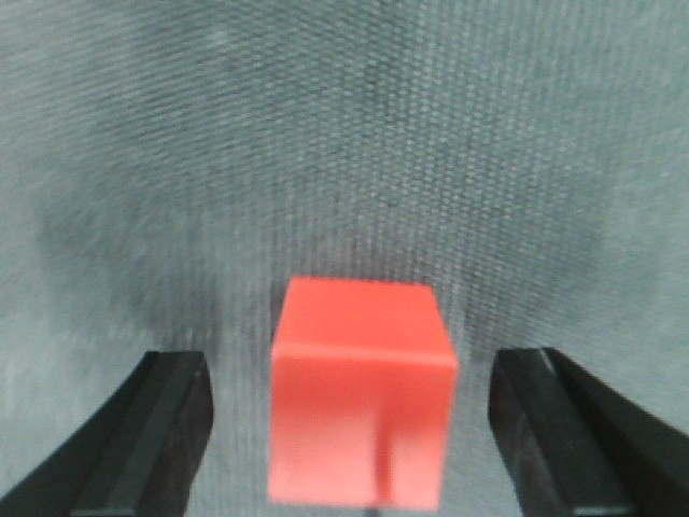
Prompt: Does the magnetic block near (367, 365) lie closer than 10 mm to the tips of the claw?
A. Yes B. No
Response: B

